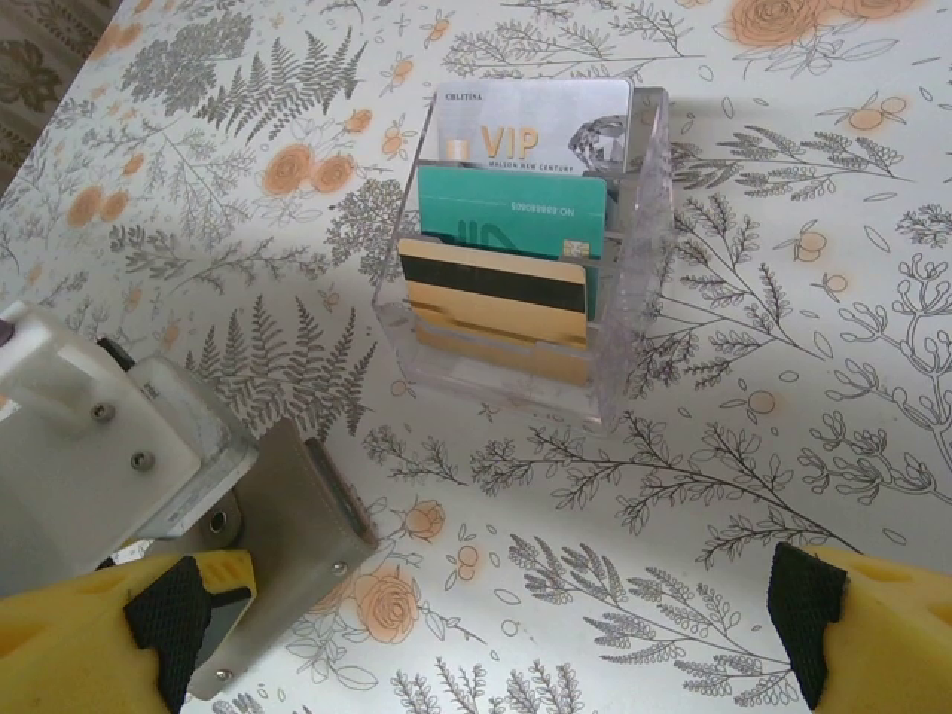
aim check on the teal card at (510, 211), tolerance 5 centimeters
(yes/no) yes
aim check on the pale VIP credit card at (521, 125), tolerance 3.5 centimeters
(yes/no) no
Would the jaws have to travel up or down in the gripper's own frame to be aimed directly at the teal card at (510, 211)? up
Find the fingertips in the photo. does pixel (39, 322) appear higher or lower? higher
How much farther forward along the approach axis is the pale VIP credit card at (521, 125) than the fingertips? approx. 18.4 centimeters
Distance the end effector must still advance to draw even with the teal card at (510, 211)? approx. 16.7 centimeters
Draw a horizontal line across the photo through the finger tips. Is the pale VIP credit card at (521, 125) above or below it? above
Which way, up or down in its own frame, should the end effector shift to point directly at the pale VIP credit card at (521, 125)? up
